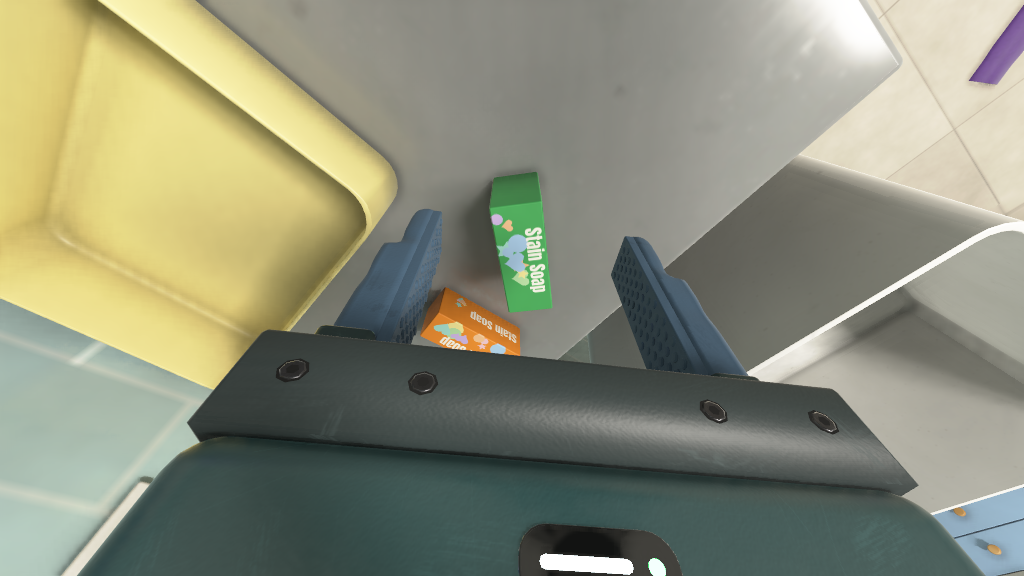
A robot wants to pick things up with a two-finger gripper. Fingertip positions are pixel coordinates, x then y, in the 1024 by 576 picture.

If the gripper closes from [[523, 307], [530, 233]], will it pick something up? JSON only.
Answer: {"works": false, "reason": "finger_hits_object"}

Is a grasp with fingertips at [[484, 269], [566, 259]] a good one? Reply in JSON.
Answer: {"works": true}

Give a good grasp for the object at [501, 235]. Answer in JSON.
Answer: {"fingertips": [[486, 246], [558, 237]]}

